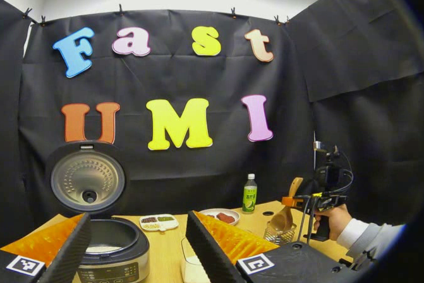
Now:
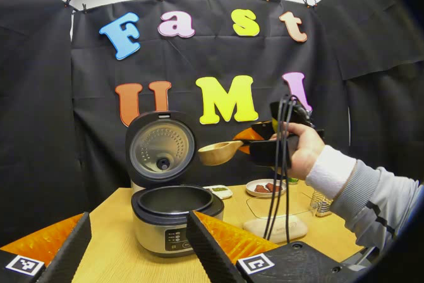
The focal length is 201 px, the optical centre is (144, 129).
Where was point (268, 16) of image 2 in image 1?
[232, 34]
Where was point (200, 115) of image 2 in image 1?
[149, 140]
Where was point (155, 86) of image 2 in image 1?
[102, 107]
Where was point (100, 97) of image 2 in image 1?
[46, 116]
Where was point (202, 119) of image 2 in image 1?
[151, 145]
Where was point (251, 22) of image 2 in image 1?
[213, 40]
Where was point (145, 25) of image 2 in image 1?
[100, 41]
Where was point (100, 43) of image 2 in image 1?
[52, 58]
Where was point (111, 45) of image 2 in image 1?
[63, 62]
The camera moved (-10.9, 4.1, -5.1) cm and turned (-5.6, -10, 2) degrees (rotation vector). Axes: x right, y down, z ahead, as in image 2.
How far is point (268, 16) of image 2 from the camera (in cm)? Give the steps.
Match in image 1: (232, 34)
Lens distortion: too large to triangulate
Estimated depth ≈ 95.4 cm
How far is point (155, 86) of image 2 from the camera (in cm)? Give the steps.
Match in image 1: (102, 107)
Lens distortion: too large to triangulate
Estimated depth ≈ 111.6 cm
